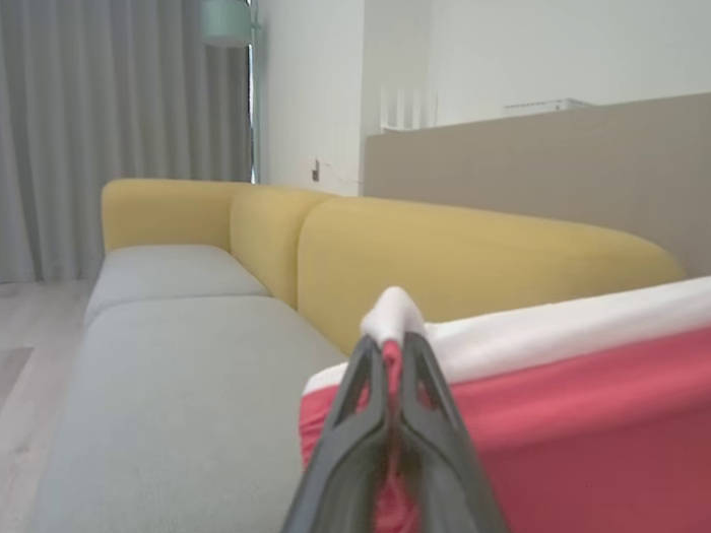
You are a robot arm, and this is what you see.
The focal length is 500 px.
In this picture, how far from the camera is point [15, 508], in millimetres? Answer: 1093 mm
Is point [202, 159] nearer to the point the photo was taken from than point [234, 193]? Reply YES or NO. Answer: NO
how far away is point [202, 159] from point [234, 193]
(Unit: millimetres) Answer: 995 mm
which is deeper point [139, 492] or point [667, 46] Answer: point [667, 46]
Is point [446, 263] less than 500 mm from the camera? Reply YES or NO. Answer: NO
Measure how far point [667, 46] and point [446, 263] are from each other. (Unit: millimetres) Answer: 766 mm
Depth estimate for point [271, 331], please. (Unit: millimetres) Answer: 1219 mm
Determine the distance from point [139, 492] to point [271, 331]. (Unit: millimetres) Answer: 642 mm
